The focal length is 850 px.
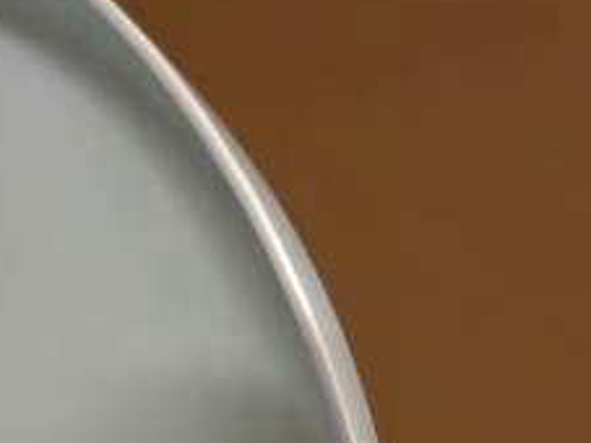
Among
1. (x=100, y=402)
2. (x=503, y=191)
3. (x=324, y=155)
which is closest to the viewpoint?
(x=100, y=402)

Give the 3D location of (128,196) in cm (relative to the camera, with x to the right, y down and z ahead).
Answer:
(-2.2, -0.3, 12.0)

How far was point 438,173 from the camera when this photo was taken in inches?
14.41

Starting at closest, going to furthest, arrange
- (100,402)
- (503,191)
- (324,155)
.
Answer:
(100,402) → (503,191) → (324,155)

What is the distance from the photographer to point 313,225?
398 mm

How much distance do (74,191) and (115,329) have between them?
20 mm

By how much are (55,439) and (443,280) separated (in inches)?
10.32

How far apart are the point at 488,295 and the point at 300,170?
0.105 meters

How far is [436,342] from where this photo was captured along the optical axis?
14.81 inches

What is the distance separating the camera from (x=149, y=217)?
119 millimetres

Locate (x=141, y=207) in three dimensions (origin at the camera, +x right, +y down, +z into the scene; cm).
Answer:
(-2.1, -0.2, 11.9)

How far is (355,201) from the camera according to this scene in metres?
0.387

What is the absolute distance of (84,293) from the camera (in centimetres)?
12.5

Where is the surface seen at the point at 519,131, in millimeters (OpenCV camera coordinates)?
(94, -37, 348)

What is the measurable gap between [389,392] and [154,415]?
28.3cm

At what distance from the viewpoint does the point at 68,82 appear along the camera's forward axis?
0.400ft

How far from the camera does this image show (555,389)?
1.156 ft

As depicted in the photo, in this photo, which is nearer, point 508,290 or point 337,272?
point 508,290

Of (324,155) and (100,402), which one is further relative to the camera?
(324,155)

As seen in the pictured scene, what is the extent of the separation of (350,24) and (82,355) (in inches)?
10.90

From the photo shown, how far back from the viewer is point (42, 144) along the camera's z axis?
0.125 meters
